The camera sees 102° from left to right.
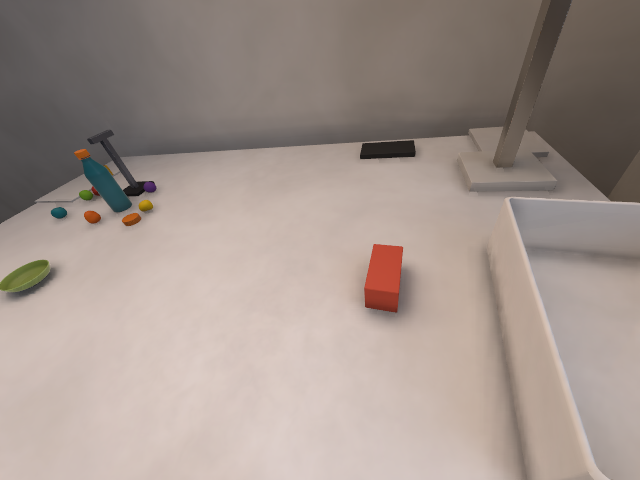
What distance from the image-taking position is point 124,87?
133.5cm

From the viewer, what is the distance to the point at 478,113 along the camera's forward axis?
1092mm

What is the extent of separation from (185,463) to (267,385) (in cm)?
13.8

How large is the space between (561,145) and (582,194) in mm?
648

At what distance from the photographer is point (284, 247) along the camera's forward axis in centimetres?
66.7

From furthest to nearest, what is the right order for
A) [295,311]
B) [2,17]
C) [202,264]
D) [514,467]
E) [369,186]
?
1. [2,17]
2. [369,186]
3. [202,264]
4. [295,311]
5. [514,467]

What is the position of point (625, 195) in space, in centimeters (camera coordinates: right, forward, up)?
(94.6, 80.1, 13.8)

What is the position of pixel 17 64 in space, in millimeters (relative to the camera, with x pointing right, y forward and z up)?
(-1604, 1371, 930)

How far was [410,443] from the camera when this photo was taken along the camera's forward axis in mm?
337

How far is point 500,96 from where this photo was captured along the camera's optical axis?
1.038 metres

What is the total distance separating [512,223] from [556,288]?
15.5 cm

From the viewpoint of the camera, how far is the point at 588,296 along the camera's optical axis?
442mm

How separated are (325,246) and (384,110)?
83.1 centimetres

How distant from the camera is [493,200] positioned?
0.690 meters

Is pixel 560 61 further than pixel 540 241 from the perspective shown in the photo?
Yes

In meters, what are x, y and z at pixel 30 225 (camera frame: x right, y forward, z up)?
(-1.085, 0.970, 0.054)

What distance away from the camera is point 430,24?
3.081 feet

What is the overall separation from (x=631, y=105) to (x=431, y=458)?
1449 millimetres

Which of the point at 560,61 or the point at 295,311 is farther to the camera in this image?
the point at 560,61

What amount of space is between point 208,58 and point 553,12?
1218 mm

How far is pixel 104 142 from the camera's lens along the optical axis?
0.935 m

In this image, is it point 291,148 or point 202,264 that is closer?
point 202,264

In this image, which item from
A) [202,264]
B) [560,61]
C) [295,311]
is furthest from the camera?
[560,61]
